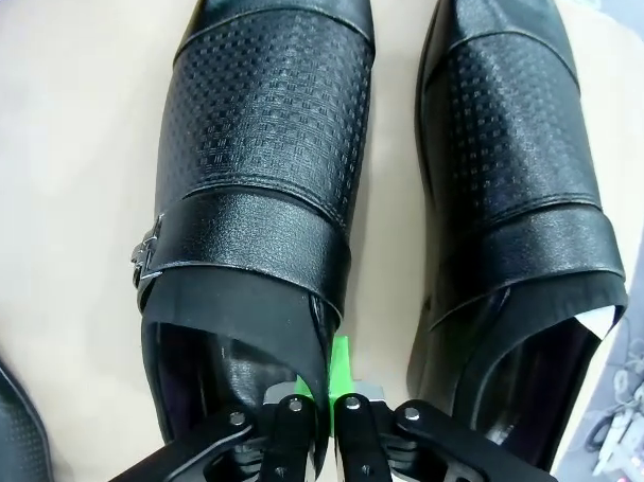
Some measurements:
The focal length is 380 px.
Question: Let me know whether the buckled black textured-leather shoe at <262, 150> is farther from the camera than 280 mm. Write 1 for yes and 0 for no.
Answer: 0

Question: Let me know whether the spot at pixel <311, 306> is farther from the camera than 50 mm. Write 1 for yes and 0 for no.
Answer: 1

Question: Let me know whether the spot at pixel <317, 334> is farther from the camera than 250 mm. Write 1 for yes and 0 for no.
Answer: 0

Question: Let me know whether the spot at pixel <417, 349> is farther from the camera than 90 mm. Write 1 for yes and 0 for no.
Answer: 1

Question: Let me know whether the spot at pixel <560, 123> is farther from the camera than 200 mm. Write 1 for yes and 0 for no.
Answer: 0

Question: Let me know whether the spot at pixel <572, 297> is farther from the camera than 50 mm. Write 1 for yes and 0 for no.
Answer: 1

